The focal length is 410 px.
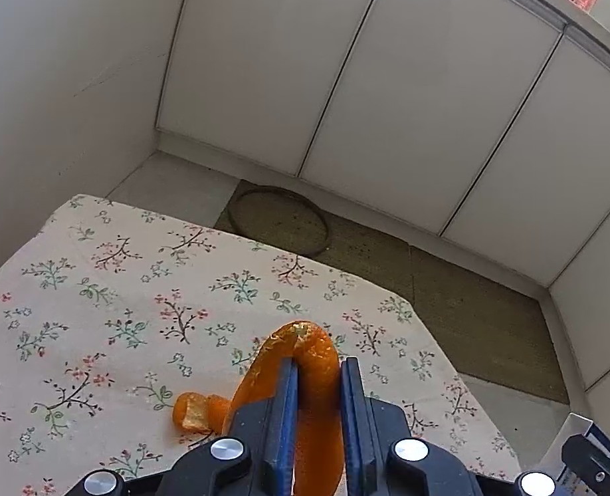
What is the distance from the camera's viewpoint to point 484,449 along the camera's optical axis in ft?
1.251

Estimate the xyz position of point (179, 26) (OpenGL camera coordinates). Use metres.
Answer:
(-0.294, 0.515, -0.821)

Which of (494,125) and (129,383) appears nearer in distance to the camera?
(129,383)

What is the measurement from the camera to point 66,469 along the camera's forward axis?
9.35 inches

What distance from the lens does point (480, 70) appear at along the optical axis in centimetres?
77.7

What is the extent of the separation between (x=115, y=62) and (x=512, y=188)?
934 mm

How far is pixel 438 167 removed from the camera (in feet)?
3.068

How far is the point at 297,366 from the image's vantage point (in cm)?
10.9

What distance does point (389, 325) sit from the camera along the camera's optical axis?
1.533ft

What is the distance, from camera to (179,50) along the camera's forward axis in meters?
0.860

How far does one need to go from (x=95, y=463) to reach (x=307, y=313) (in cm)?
26.1

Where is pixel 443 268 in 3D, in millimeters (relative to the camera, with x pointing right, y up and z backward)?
(382, -53, -1090)

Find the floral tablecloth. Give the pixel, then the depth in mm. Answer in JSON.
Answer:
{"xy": [57, 342], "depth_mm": 308}

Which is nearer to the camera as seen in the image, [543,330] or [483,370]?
[483,370]

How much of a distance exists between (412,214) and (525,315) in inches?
18.27

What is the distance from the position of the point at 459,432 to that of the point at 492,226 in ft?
2.437

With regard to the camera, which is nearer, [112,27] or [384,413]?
[384,413]

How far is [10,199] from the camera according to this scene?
51.0 centimetres
